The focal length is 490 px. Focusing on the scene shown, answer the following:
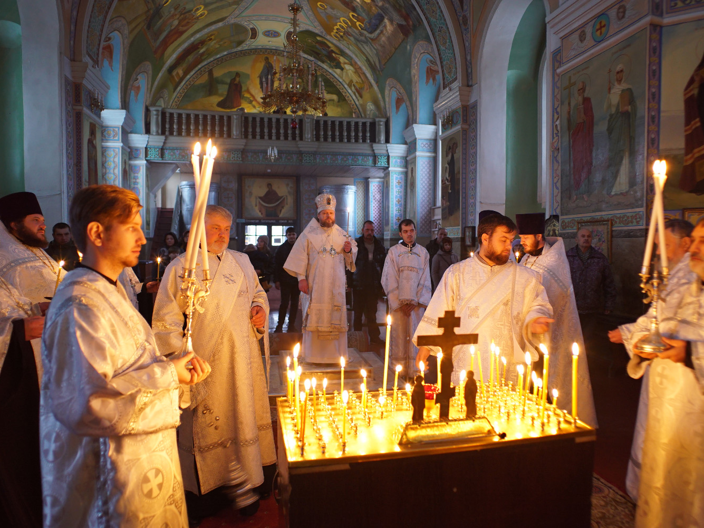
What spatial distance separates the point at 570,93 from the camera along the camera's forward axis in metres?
6.35

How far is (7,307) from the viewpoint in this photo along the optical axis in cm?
245

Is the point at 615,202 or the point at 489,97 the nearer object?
the point at 615,202

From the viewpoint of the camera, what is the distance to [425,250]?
6.13 metres

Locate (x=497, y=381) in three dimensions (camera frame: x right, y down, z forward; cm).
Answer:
(82, 66, 274)

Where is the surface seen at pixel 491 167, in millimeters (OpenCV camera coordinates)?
(2622, -1816, 9155)

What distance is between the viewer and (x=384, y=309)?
35.2 ft

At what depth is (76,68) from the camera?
324 inches

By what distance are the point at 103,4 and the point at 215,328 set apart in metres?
8.62

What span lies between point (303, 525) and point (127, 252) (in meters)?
1.05

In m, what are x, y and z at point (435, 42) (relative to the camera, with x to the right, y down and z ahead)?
(1.73, -4.59, 10.12)

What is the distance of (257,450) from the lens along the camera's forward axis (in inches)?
114

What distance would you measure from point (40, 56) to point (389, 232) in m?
9.97

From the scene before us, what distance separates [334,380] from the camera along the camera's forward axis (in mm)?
5679

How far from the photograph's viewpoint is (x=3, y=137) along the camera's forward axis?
7699 mm

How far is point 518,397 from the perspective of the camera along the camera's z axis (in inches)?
86.2

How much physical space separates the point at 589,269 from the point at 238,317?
4255 millimetres

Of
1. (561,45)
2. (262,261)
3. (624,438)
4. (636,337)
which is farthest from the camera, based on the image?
(262,261)

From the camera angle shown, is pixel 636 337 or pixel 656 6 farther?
pixel 656 6

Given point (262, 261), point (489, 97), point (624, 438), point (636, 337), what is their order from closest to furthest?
point (636, 337) < point (624, 438) < point (489, 97) < point (262, 261)

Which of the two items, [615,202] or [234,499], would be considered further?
[615,202]

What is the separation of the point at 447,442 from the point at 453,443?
2cm

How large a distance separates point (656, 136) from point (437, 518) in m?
5.19
